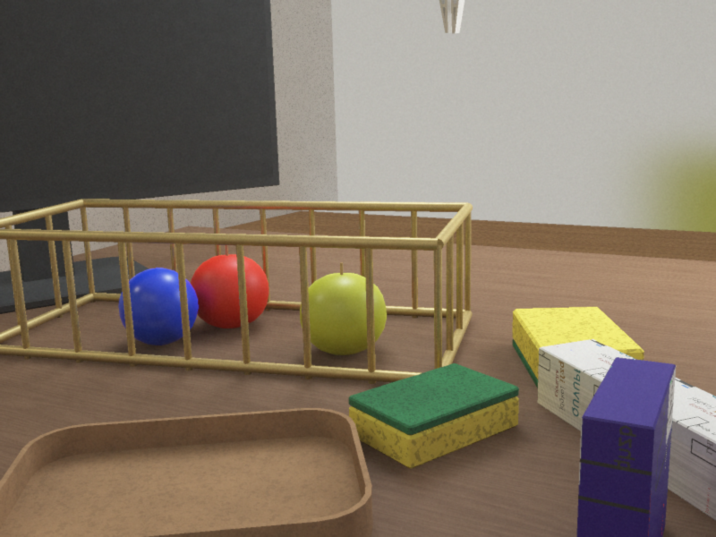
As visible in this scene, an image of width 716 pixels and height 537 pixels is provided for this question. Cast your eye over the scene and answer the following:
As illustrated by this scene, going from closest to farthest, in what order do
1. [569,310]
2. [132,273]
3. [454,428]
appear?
1. [454,428]
2. [569,310]
3. [132,273]

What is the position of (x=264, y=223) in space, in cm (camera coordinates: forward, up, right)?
(75.2, 4.4, -9.1)

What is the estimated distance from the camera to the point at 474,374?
1.679ft

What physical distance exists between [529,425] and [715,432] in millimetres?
130

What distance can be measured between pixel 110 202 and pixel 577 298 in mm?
483

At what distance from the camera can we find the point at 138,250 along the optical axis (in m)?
1.095

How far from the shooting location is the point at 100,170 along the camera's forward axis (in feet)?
2.931

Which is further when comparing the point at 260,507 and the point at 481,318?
the point at 481,318

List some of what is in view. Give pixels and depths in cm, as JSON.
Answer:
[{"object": "box", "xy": [626, 451], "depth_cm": 30.1}, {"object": "ball", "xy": [157, 306], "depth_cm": 64.1}, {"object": "sponge", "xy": [433, 413], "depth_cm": 45.2}]

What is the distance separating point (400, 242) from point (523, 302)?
27.7cm

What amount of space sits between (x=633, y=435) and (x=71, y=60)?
2.486 feet

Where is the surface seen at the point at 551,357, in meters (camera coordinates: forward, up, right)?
(0.507, -0.058, 0.126)

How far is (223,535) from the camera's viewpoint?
35.1 cm

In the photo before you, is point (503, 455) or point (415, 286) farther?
point (415, 286)

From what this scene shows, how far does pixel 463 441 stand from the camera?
0.464 metres

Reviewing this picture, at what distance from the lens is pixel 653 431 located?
0.966ft

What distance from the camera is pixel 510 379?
0.574 meters

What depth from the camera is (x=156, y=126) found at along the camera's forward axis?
91.9 centimetres
